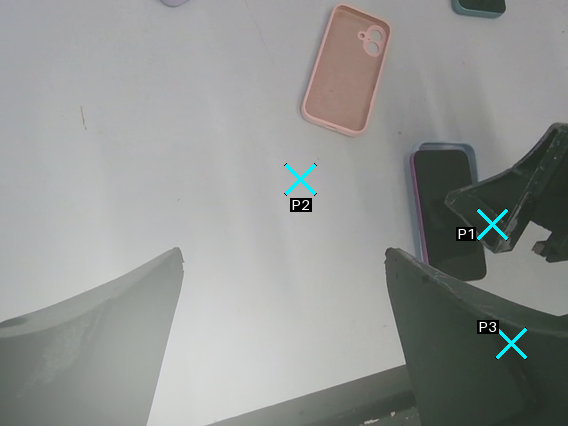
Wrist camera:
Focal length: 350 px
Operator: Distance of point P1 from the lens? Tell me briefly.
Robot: I'd say 28.0 centimeters.
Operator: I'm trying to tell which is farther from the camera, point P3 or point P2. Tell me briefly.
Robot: It's point P2.
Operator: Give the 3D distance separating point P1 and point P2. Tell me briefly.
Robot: Just about 18.3 centimeters.
